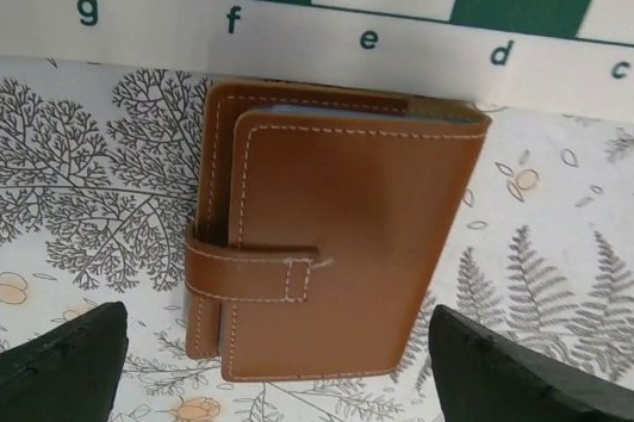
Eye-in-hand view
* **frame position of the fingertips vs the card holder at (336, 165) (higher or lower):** lower
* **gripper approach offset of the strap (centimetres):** 1.2
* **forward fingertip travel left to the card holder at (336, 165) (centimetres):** 2.5
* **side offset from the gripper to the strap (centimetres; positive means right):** -0.9
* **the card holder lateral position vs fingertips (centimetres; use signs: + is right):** +1.7
